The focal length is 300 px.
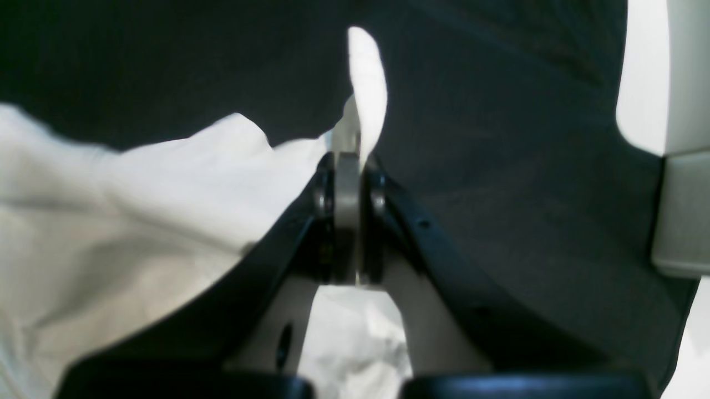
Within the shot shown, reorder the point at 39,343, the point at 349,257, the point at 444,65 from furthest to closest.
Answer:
the point at 444,65
the point at 39,343
the point at 349,257

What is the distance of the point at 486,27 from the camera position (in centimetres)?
26.3

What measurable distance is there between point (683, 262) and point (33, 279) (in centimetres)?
48.8

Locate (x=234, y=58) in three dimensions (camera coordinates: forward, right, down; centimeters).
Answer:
(22.2, -8.9, -10.4)

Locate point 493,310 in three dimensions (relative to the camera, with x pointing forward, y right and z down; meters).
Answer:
(0.057, 0.026, 0.021)

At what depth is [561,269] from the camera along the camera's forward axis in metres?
0.263

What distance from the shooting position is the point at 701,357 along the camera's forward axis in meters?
0.286

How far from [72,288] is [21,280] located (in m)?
0.028

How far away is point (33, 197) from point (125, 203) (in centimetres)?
5.4

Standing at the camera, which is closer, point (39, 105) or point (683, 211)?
point (39, 105)

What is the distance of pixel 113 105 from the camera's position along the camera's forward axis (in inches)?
8.08

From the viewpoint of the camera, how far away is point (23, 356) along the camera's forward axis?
175mm

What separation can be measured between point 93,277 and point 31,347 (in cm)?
5.2

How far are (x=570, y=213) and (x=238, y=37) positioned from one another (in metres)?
0.310

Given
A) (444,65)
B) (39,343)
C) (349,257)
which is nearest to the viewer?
(349,257)

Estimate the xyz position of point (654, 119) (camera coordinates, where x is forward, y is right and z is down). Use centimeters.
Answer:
(29.2, 29.1, -7.8)

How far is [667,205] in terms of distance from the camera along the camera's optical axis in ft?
0.923

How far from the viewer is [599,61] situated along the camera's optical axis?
284mm

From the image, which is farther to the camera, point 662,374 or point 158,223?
point 662,374

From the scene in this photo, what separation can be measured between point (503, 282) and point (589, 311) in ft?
0.289

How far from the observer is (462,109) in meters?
0.254

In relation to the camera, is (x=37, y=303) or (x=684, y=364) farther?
(x=684, y=364)

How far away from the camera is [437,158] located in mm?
247
